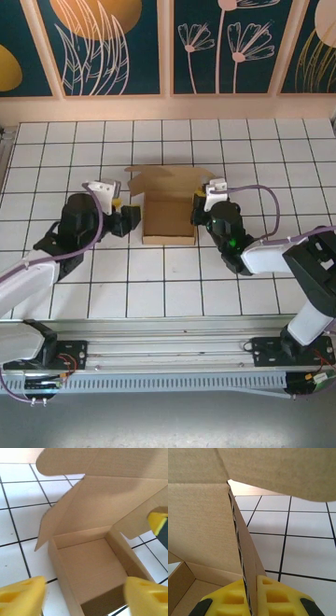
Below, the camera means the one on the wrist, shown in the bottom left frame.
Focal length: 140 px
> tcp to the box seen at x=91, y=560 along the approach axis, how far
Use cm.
17.2 cm
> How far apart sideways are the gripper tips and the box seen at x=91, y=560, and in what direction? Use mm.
14 mm right
